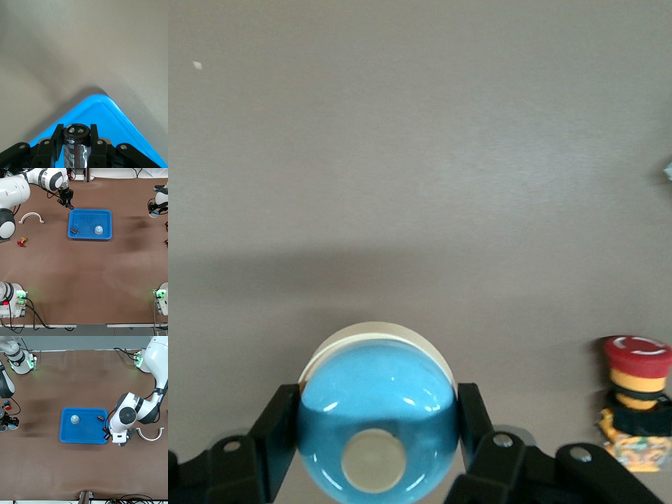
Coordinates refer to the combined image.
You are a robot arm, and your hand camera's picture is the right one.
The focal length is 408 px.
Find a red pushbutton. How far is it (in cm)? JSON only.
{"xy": [636, 399], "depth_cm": 24.1}
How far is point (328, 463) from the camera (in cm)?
13.0
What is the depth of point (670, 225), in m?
0.26
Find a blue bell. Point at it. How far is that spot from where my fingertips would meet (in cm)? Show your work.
Where the fingertips would meet: at (377, 401), depth ~ 16.4 cm
Blue bell: at (378, 415), depth ~ 12.7 cm
Ahead = object depth - fingertip depth = 12.7 - 16.4 = -3.7 cm
Right of the fingertips ~ 0.3 cm
Down from the fingertips ~ -0.9 cm
Total distance = sqrt(ahead**2 + right**2 + down**2) = sqrt((-3.7)**2 + 0.3**2 + (-0.9)**2) = 3.8 cm
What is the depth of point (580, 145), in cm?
25.5
